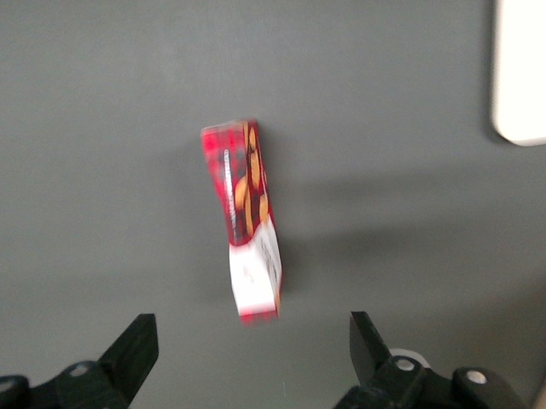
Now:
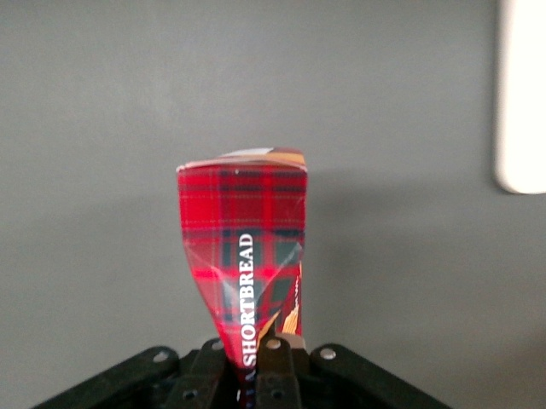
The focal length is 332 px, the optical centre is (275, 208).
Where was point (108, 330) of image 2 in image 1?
[131, 275]
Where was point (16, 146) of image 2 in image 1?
[45, 111]
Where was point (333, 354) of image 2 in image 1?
on the gripper
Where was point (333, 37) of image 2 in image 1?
out of view
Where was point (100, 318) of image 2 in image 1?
[123, 264]
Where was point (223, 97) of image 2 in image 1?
[224, 58]
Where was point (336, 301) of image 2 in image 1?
[335, 250]
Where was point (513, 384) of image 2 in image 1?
[508, 331]
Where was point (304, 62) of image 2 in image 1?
[298, 20]
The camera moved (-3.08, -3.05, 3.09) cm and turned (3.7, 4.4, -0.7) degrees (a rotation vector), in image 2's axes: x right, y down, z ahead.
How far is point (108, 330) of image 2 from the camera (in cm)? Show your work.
Same point in image 1: (131, 275)
Lens distortion: small
Without the rotation = (131, 275) rotated by (-3.7, -4.4, 0.7) degrees = (96, 299)
Parallax in y = 299 - 330 = -31 px
Pixels from centre = 299 - 208 = 91 px
Depth = (focal length · move down - pixels from centre · move ahead) / parallax = (332 · (-3.05) - 91 · 3.09) / (-31) = (-1012.6 - 281.19) / (-31) = -1293.79 / (-31) = 41.7 cm
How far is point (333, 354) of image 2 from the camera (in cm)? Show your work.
Same point in image 1: it moves with the camera, so can't triangulate
Depth by eye ≈ 10.6 cm
